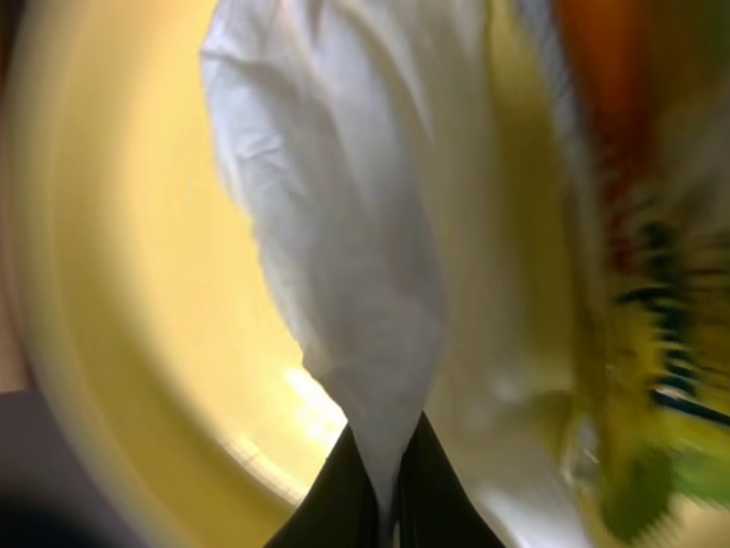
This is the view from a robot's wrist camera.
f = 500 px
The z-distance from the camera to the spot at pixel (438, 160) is 0.112 metres.
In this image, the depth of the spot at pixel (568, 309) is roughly 0.108 metres.
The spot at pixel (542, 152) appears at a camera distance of 0.105 metres.
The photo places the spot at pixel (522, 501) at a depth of 0.114 metres.
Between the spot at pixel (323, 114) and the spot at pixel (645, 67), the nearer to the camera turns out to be the spot at pixel (645, 67).
